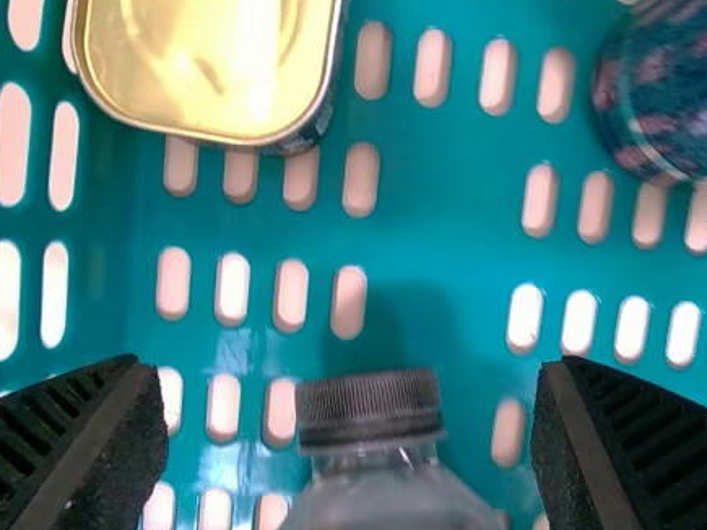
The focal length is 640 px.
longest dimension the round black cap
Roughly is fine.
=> 4cm end to end.
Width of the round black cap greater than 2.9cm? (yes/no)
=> no
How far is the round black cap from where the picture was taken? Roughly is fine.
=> Depth: 16cm.
